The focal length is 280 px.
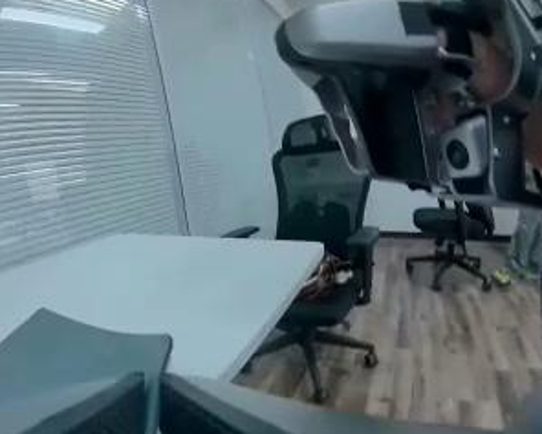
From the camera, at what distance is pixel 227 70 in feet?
4.828

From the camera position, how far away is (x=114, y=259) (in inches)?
20.39

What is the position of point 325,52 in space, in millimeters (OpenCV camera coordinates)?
(32, -82, 140)

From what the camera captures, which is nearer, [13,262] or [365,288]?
[13,262]

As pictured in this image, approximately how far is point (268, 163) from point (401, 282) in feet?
4.183

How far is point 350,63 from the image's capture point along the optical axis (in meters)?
0.146

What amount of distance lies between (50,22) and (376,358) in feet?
5.986

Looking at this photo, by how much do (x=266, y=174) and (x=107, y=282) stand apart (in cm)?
153.4

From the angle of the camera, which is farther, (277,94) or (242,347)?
(277,94)

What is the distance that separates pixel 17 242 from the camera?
476mm

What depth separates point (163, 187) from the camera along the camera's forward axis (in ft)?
3.226

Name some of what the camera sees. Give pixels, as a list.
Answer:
- cover [37, 348]

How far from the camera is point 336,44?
0.137 meters

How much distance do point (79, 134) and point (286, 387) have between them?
1.288m

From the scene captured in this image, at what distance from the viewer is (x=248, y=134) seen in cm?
163.7

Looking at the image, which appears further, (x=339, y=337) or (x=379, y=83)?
(x=339, y=337)

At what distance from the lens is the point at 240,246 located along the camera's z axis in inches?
22.54

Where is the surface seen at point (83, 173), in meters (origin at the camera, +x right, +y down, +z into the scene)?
(-0.522, -0.140, 0.664)
